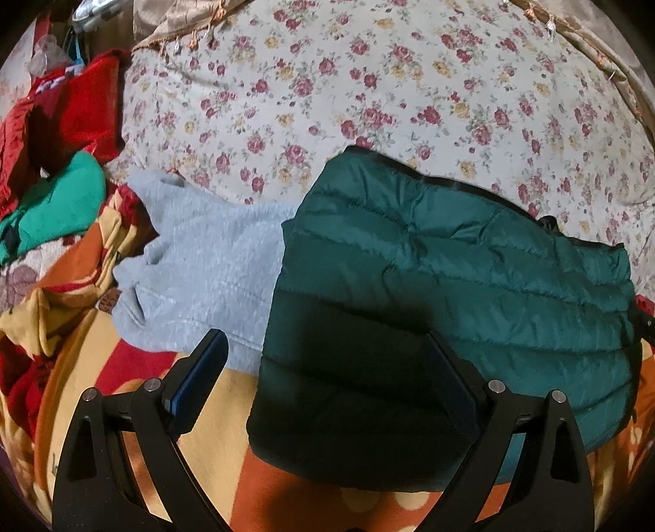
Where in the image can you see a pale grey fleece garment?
[205, 266]

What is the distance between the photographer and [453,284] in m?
0.154

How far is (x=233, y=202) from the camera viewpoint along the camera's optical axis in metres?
0.337

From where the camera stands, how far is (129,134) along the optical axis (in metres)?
0.355

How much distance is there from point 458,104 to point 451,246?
0.769 ft

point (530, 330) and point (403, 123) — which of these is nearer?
point (530, 330)

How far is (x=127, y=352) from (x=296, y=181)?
28.7 cm

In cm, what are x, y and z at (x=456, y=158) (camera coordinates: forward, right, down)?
(27.1, 17.0, -14.2)

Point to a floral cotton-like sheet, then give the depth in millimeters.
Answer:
(369,90), 272 millimeters

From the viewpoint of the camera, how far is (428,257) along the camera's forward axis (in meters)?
0.167

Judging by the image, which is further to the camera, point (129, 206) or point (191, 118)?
point (191, 118)

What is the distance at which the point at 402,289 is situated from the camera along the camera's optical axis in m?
0.153

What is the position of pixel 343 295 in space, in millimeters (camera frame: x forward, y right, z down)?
(150, 12, 16)

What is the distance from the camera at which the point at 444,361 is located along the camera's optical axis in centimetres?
8.7

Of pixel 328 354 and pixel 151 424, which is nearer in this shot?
pixel 151 424

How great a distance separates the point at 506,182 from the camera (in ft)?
0.860

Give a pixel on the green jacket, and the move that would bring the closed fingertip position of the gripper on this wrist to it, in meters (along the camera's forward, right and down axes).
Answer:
(450,262), offset (0.033, 0.090, -0.039)

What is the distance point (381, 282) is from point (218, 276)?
0.147m

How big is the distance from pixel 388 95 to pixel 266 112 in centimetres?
17.7

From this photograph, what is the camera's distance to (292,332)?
14.2 centimetres
